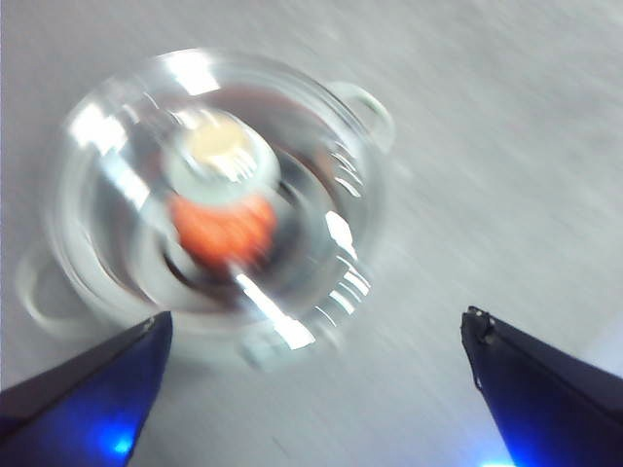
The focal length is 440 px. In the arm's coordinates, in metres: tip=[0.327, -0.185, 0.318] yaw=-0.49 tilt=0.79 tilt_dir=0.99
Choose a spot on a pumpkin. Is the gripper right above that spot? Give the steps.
Pumpkin: pixel (221, 229)
Going straight down, the gripper lands at: (289, 399)
Offset right in the picture ≈ -0.057 m
Offset up in the picture ≈ 0.111 m
Picture right, in the arm's axes = (cos(yaw), sin(yaw)) = (cos(-0.49), sin(-0.49)) = (0.882, -0.471)
Picture up, in the arm's axes = (-sin(yaw), cos(yaw)) = (0.471, 0.882)
Move = offset right · picture right + offset up · picture up = -0.057 · (0.882, -0.471) + 0.111 · (0.471, 0.882) = (0.002, 0.125) m
New position = tip + move = (0.327, -0.185) + (0.002, 0.125) = (0.329, -0.060) m
Distance to move = √(0.002² + 0.125²) = 0.125 m
Lined up (within 0.02 m)? 0.125 ≥ 0.02, so no
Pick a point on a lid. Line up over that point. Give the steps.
Lid: pixel (321, 194)
Going straight down, the gripper lands at: (289, 399)
Offset right in the picture ≈ 0.025 m
Offset up in the picture ≈ 0.182 m
Picture right, in the arm's axes = (cos(yaw), sin(yaw)) = (cos(-0.49), sin(-0.49)) = (0.882, -0.471)
Picture up, in the arm's axes = (-sin(yaw), cos(yaw)) = (0.471, 0.882)
Move = offset right · picture right + offset up · picture up = 0.025 · (0.882, -0.471) + 0.182 · (0.471, 0.882) = (0.108, 0.149) m
New position = tip + move = (0.327, -0.185) + (0.108, 0.149) = (0.435, -0.036) m
Distance to move = √(0.108² + 0.149²) = 0.184 m
Lined up already (within 0.02 m)? 0.184 ≥ 0.02, so no
